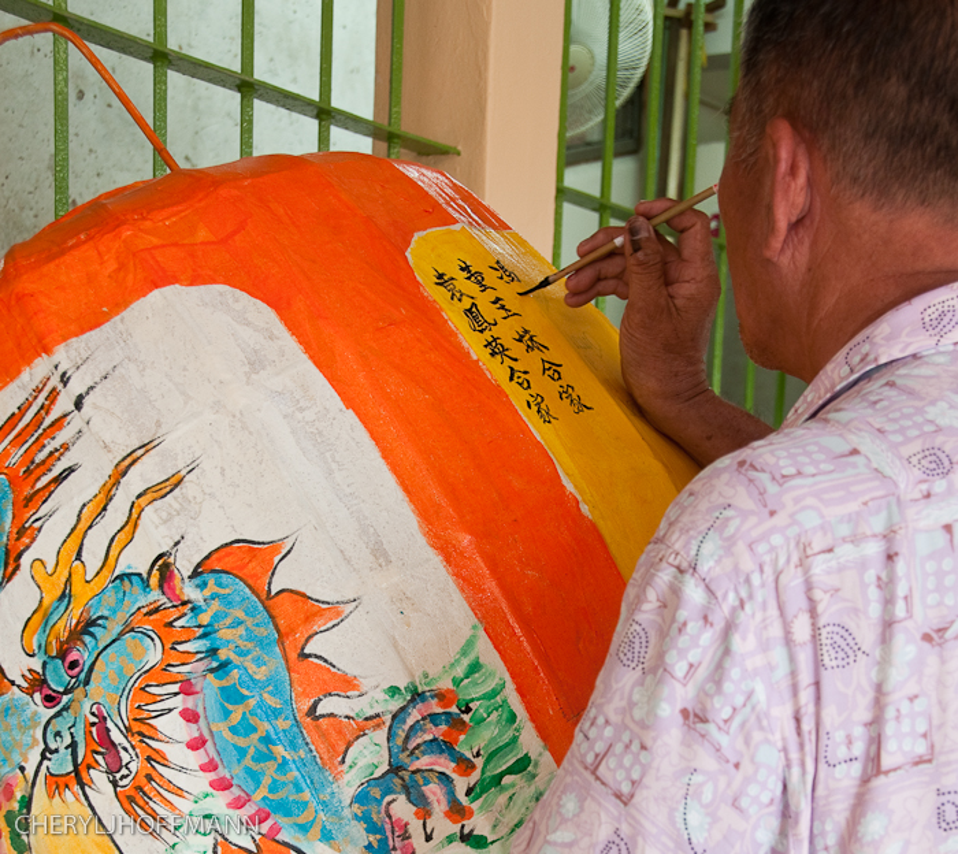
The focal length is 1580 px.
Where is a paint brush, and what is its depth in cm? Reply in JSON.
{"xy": [622, 240], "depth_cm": 126.3}
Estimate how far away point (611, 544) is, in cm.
106.7
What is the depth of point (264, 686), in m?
0.94
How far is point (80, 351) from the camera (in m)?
1.00
